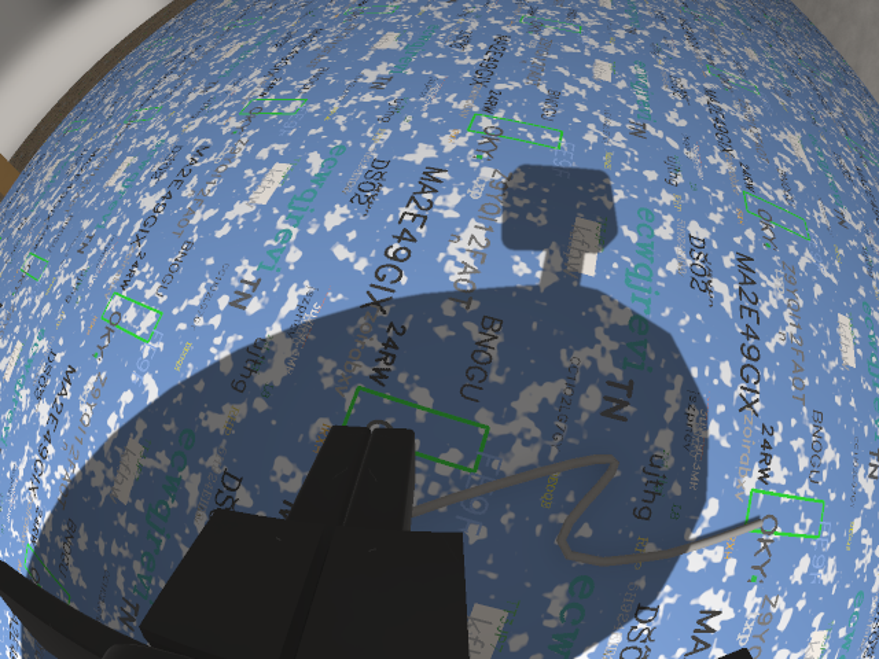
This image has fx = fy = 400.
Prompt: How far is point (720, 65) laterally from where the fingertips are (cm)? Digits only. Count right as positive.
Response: 29.1

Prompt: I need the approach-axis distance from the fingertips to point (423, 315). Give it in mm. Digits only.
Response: 72

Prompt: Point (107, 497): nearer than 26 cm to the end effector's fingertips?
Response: Yes

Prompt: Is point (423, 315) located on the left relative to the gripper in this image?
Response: No

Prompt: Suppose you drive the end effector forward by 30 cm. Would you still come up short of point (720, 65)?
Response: No

